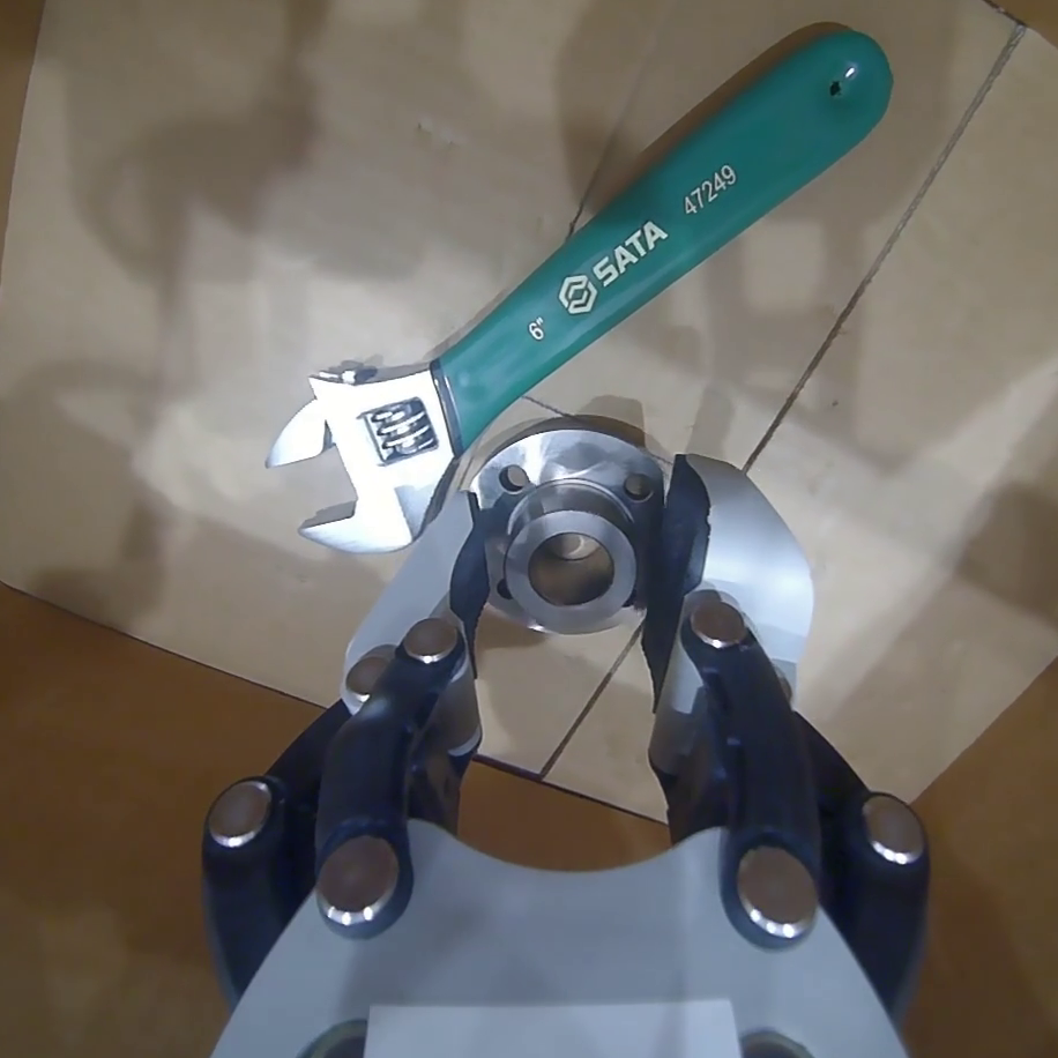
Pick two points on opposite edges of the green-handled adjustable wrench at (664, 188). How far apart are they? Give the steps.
True size ≈ 13.6 cm
Edges: (348, 472), (842, 30)
Apparent size = sqrt((842 - 348)^2 + (472 - 30)^2) = 663 px
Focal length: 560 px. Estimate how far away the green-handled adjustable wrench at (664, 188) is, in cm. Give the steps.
Distance = focal length * true size / apparent size = 560 * 13.6 / 663 = 11.5 cm
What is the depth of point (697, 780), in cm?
7.8
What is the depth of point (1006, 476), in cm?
13.6
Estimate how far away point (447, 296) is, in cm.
12.1
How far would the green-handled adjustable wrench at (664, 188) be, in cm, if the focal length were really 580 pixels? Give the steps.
Distance = focal length * true size / apparent size = 580 * 13.6 / 663 = 11.9 cm
